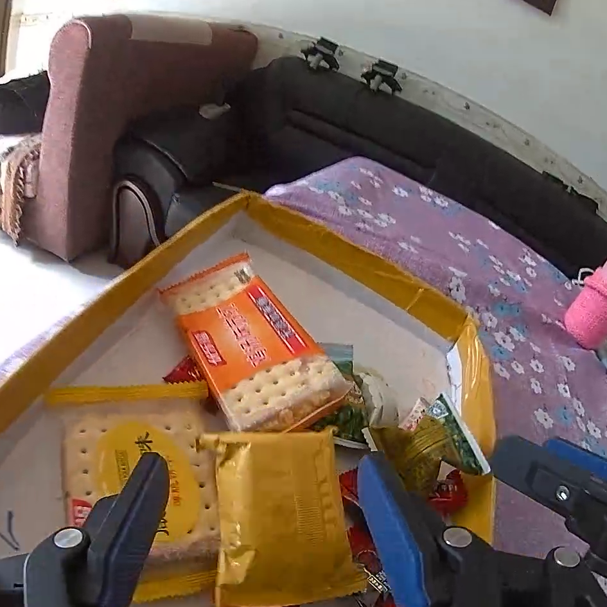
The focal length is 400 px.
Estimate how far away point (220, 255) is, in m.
0.29
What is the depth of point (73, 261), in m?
1.36
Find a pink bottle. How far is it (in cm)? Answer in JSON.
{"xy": [601, 305], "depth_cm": 39.4}
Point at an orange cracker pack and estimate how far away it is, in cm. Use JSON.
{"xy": [269, 374], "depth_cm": 18.8}
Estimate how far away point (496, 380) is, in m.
0.32
